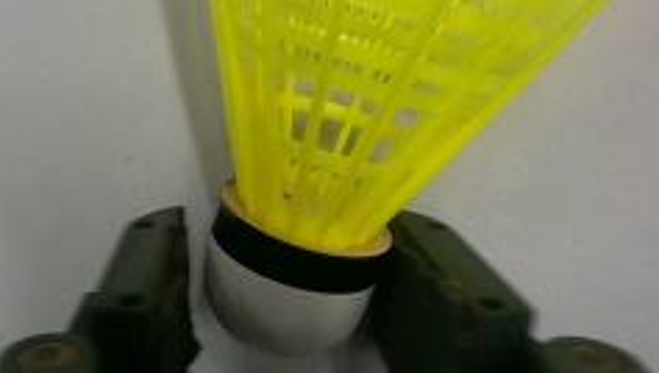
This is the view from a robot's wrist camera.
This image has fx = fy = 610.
Q: How far from the camera would you say the point at (410, 148) is?
A: 7.5 centimeters
Q: Straight-line distance, the point at (246, 279) to the shuttlecock near (390, 32)?
A: 3.7 centimeters
Q: Estimate depth: the shuttlecock near (390, 32).
A: 6.9 centimeters
Q: What is the distance between the camera and the point at (93, 84)?
A: 10.3 centimeters
Q: please estimate depth for the point at (343, 109)
A: 7.3 centimeters
Q: From where the camera sits, does the point at (432, 18) lie nearer than the point at (145, 123)?
A: yep
Q: Tell me the distance from the viewpoint to the point at (246, 279).
A: 8.2 centimeters
Q: Distance of the point at (243, 357) from the lens?
A: 10.8 centimeters
